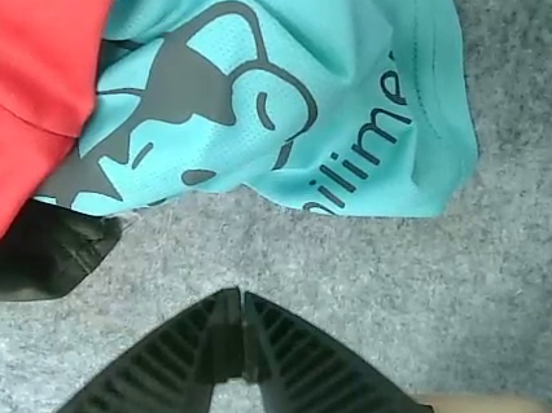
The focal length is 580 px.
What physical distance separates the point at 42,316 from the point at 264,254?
9.7 cm

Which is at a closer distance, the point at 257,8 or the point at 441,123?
the point at 257,8

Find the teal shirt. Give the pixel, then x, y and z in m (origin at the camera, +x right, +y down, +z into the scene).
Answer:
[292,88], at (0.004, -0.032, 0.158)

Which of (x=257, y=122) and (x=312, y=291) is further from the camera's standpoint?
(x=312, y=291)

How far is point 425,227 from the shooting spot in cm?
21.8

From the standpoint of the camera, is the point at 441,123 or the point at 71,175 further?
the point at 441,123

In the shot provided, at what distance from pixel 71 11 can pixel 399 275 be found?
5.72 inches

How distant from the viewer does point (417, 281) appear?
0.223 m

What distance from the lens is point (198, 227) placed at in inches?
8.82

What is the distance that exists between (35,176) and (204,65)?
0.189 feet

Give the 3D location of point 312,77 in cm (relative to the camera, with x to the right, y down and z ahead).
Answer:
(1.0, -3.5, 15.6)

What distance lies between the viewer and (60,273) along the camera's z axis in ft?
0.689

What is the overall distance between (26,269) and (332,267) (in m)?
0.109

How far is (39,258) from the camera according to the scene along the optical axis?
20.6 cm

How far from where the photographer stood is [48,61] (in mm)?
157

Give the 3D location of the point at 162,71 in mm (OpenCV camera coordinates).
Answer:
(-31, -37, 160)

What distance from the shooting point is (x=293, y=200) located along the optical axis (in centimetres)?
20.1

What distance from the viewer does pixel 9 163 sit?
164 millimetres
